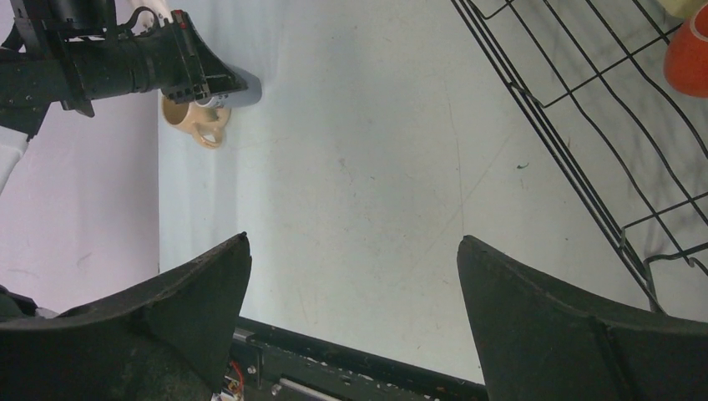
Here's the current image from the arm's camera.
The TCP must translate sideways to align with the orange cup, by 24.7cm right.
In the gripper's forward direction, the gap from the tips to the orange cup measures 17.1cm.
